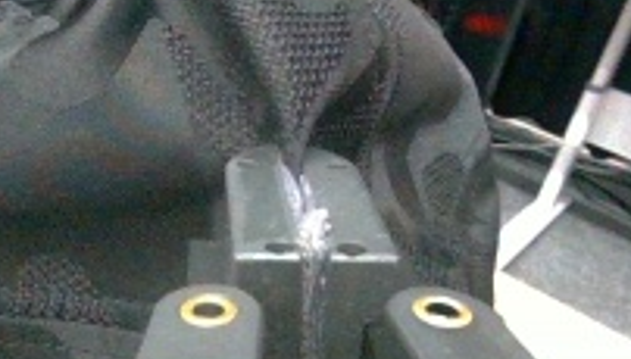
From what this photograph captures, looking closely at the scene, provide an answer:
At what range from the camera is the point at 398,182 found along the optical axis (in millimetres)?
150

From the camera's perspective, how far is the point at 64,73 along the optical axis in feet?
0.465

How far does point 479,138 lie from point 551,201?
1.804 metres

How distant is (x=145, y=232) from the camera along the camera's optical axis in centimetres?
14.1

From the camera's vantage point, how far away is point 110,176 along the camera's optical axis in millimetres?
136

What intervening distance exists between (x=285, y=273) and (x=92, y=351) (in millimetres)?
71

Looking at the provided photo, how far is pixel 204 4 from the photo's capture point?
135 mm

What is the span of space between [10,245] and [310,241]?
0.079 metres

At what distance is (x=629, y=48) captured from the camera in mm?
1696

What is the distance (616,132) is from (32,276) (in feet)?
5.905

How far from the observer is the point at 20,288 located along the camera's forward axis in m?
0.136

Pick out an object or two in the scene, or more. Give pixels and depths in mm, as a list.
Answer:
- cap [29, 188]: 134 mm

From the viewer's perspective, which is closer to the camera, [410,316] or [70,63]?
[410,316]

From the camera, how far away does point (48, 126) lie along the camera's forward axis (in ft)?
0.448

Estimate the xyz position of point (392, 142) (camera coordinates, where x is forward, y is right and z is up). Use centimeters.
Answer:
(15.2, 1.6, 0.8)

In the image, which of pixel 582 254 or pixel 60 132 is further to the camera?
pixel 582 254

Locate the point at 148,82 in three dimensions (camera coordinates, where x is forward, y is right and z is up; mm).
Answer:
(140, -35, 20)
